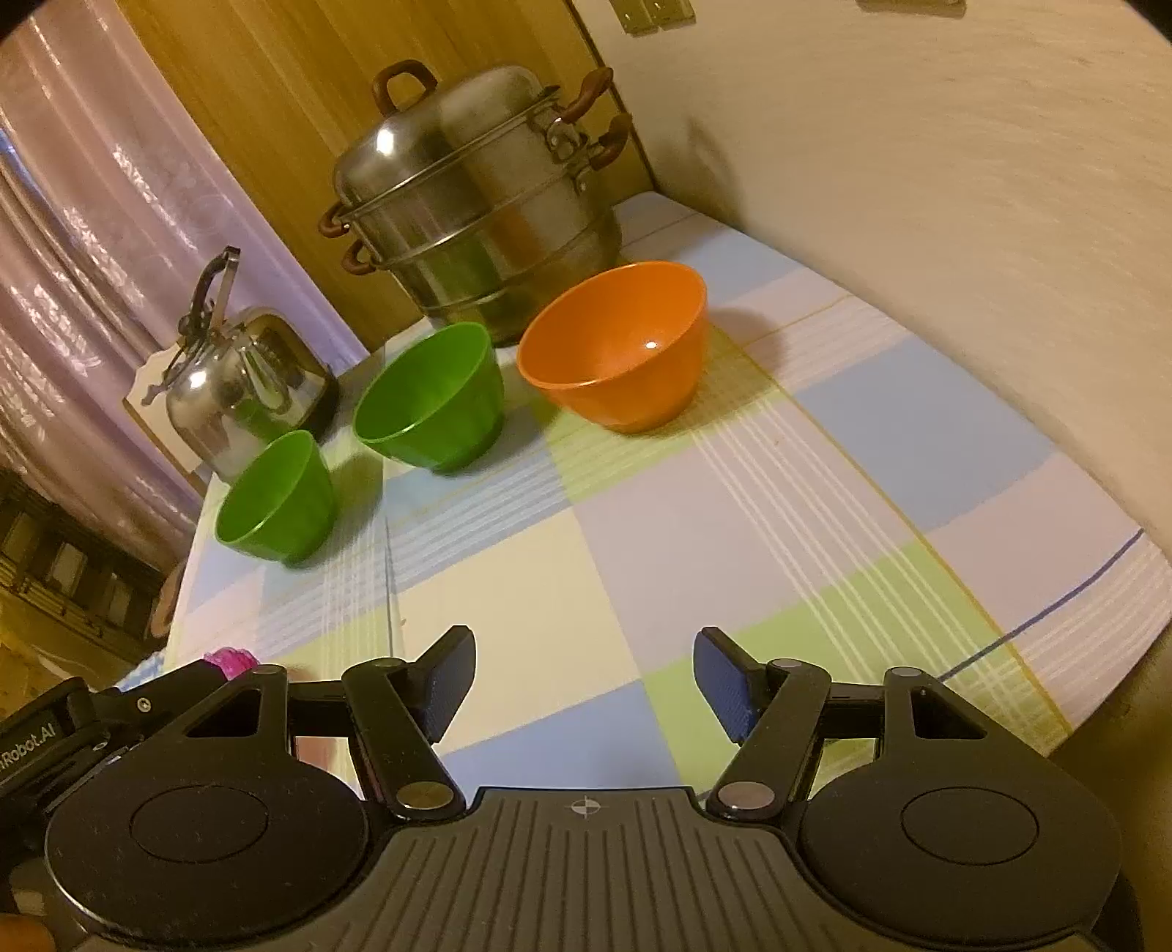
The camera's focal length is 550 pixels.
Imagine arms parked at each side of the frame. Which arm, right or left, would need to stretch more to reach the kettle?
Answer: right
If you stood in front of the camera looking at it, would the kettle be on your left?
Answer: no
